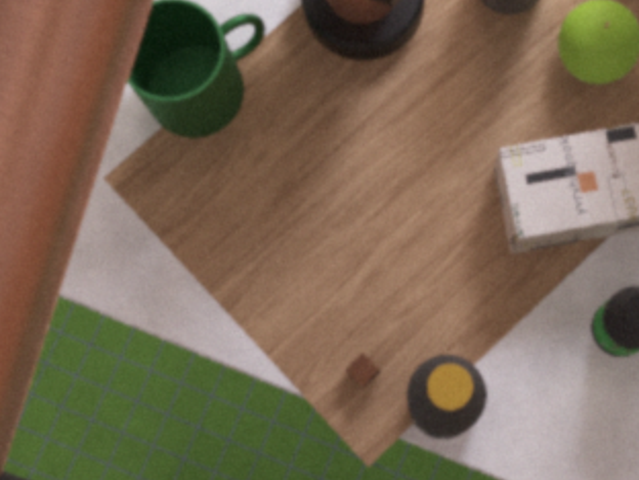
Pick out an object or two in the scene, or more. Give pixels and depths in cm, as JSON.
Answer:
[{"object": "bottle", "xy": [629, 321], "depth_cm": 87.2}]

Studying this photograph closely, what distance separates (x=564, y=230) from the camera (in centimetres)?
93.1

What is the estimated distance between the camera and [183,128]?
1015 mm

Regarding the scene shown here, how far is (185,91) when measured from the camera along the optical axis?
105.0cm

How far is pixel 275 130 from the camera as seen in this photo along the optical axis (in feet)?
3.413

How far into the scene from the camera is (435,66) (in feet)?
3.410

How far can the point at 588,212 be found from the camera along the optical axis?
0.931m
